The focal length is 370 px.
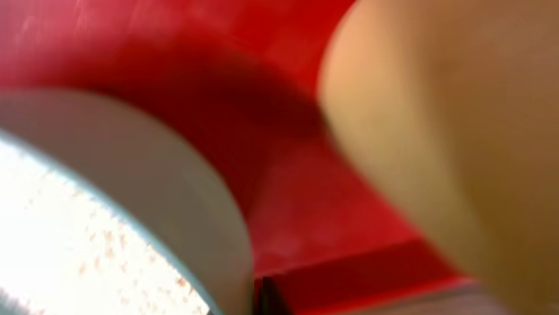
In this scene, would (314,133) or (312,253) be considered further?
(312,253)

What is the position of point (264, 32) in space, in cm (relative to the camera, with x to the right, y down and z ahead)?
(-0.5, -3.7, 10.8)

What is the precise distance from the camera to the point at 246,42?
0.357 ft

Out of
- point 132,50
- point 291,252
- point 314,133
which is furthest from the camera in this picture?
point 291,252

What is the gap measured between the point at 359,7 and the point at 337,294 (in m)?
0.10

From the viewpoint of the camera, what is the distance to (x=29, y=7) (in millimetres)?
96

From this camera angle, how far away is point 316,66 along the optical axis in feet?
0.38

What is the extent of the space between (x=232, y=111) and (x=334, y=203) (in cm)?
5.3

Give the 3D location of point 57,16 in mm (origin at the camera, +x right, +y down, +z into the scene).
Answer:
(-62, -39, 98)

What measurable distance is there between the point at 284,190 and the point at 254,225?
18 mm

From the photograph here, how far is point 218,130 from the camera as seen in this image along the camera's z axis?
0.12 meters

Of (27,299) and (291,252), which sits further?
(291,252)

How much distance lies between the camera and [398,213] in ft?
0.47

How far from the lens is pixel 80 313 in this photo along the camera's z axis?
11.2 centimetres

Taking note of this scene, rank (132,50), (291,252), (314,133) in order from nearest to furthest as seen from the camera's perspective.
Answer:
(132,50), (314,133), (291,252)

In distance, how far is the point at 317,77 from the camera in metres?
0.12

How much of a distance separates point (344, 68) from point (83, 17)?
0.08 m

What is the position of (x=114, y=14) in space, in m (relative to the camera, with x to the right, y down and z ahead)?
(-0.046, -0.040, 0.100)

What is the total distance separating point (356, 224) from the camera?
145 mm

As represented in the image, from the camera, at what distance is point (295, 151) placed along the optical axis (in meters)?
0.13

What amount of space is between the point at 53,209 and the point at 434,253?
138mm

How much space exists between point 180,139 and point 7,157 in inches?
1.88
